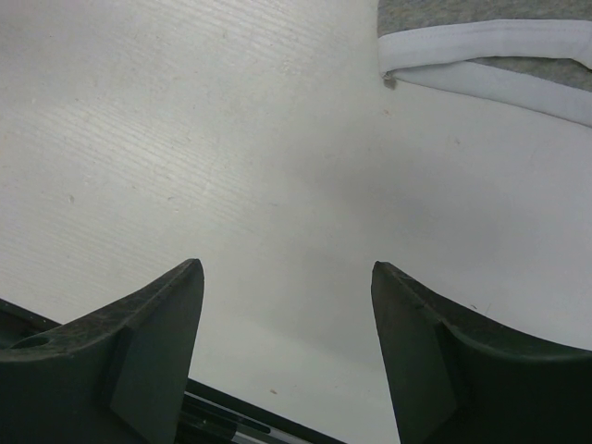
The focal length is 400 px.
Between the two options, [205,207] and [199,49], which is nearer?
[199,49]

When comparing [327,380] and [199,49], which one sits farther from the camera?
[327,380]

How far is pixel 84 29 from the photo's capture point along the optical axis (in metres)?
0.224

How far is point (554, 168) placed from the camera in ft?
0.792

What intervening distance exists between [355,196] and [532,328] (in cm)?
15.6

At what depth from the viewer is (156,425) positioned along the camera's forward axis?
0.099 metres

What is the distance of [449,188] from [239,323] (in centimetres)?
16.5

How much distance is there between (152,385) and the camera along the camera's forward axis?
9.6 centimetres

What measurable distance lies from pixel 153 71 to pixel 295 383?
0.754 ft

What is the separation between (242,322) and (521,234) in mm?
192

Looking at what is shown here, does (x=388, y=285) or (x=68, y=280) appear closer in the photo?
(x=388, y=285)

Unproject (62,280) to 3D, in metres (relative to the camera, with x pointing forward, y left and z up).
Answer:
(0.272, 0.160, -0.040)

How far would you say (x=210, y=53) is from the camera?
227 mm

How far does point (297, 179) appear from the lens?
24.8cm

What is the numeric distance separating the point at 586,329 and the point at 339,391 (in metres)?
0.177

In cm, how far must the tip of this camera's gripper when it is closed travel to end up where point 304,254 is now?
11.4

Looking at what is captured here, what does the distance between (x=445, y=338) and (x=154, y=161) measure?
21.2cm

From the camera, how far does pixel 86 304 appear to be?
0.911ft

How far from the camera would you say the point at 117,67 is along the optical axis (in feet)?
0.755

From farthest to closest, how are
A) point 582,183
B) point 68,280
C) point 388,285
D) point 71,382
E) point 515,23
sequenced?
point 68,280
point 582,183
point 515,23
point 388,285
point 71,382

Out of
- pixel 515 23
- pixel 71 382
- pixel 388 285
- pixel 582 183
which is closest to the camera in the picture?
pixel 71 382

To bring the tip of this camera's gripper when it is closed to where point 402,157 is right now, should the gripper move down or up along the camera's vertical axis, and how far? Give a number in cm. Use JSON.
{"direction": "up", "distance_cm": 5.7}

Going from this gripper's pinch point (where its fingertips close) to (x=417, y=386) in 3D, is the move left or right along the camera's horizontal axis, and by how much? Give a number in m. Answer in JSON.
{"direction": "right", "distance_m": 0.033}

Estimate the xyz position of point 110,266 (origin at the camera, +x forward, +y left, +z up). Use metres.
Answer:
(0.268, 0.125, -0.030)

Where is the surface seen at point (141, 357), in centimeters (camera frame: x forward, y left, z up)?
(8.9, 3.4, -3.0)

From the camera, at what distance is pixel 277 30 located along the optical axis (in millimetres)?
222

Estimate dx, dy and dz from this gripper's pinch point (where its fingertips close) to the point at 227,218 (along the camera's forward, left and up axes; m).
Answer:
(0.107, 0.040, 0.020)
